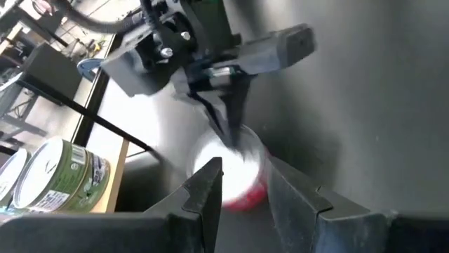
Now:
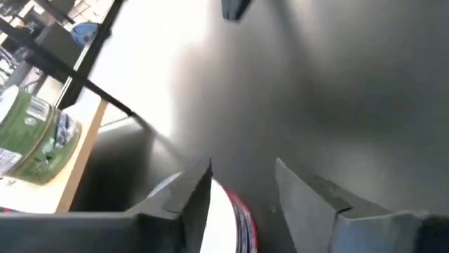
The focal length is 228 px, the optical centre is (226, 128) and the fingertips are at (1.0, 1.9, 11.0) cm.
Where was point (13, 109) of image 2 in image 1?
[62, 159]
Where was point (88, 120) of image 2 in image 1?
[114, 158]
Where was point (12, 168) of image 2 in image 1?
[62, 205]
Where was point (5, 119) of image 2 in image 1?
[57, 168]
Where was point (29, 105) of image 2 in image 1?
[72, 153]
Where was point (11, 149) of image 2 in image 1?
[62, 191]
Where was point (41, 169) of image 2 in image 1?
[82, 204]
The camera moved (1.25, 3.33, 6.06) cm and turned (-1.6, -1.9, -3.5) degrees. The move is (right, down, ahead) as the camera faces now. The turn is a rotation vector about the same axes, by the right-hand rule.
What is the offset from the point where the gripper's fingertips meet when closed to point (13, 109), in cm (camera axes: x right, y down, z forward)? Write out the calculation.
In image 1: (62, 159)
Lens distortion: small
Corrected for the turn = (62, 159) rotated by (1.6, 1.9, 3.5) degrees = (72, 142)
Shift in x = 72 - 13 = 59 px
Pixels from centre = 72 - 226 = -154 px
Depth = (focal length * move right - pixels from centre * move ahead) / shift = (228 * 1.25 - (-154) * 6.06) / 59 = (285 - (-933.24)) / 59 = 1218.24 / 59 = 20.6 cm
Right of the camera: about -19.5 cm
Down from the camera: about -1.7 cm
From the fingertips = (right, down, depth) - fingertips = (-19.5, -1.7, 20.6) - (1.0, 1.9, 11.0) = (-20.5, -3.6, 9.6) cm
Is that point where the fingertips would close? no
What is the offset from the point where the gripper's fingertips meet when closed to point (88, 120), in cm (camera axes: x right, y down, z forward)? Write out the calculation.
In image 1: (114, 158)
Lens distortion: small
Corrected for the turn = (114, 158) rotated by (1.6, 1.9, 3.5) degrees = (122, 145)
Shift in x = 122 - 88 = 34 px
Pixels from centre = 122 - 226 = -104 px
Depth = (focal length * move right - pixels from centre * move ahead) / shift = (228 * 1.25 - (-104) * 6.06) / 34 = (285 - (-630.24)) / 34 = 915.24 / 34 = 26.9 cm
Right of the camera: about -16.5 cm
Down from the camera: about -1.0 cm
From the fingertips = (right, down, depth) - fingertips = (-16.5, -1.0, 26.9) - (1.0, 1.9, 11.0) = (-17.5, -2.9, 15.9) cm
Is that point where the fingertips would close? no
